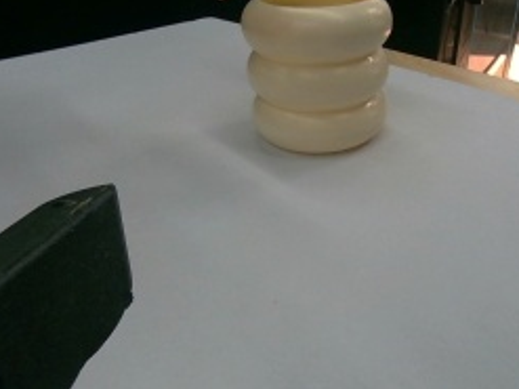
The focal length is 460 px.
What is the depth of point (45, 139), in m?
0.36
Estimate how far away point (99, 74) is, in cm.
48.8
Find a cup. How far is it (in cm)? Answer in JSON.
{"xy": [318, 68], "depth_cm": 29.4}
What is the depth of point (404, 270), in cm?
23.1
